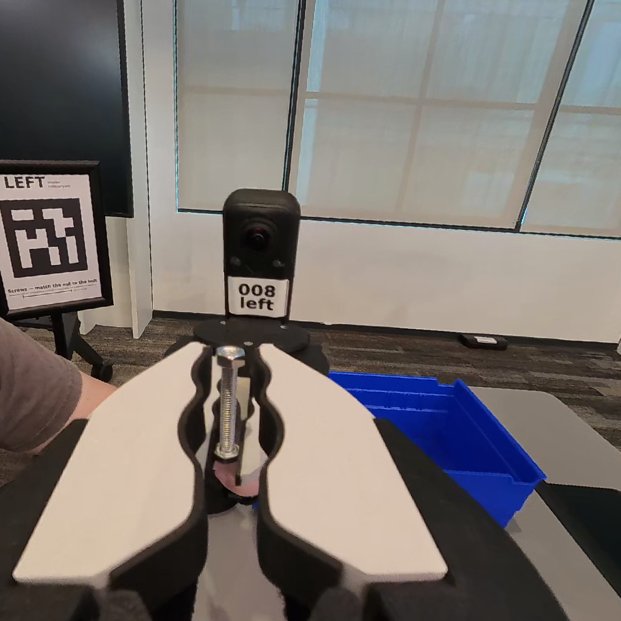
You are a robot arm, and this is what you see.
Estimate the distance between the camera and pixel (40, 430).
About 1.2 ft.
what depth is pixel (190, 111) at
The depth is 8.9 ft.
What is the true 3D distance from pixel (472, 271) to pixel (140, 149)?
Around 7.5 ft, point to point.
